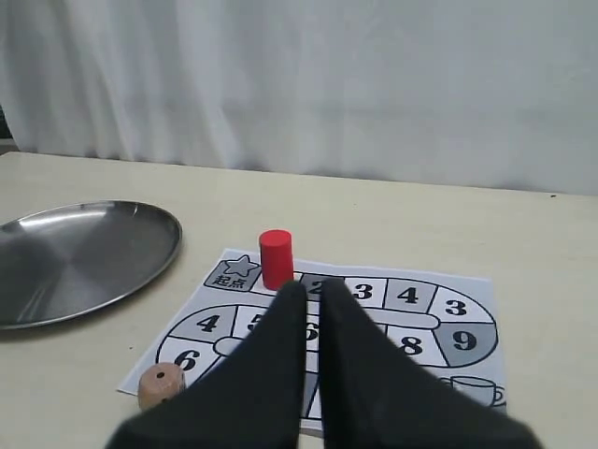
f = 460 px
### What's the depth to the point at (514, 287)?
47.0 cm

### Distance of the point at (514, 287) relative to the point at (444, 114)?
27.8 cm

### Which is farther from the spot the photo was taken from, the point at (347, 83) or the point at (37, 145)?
The point at (37, 145)

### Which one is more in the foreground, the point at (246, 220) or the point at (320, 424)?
The point at (320, 424)

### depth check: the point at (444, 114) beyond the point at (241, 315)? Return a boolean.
True

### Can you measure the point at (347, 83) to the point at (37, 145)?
61.4 cm

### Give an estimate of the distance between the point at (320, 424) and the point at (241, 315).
14.3 cm

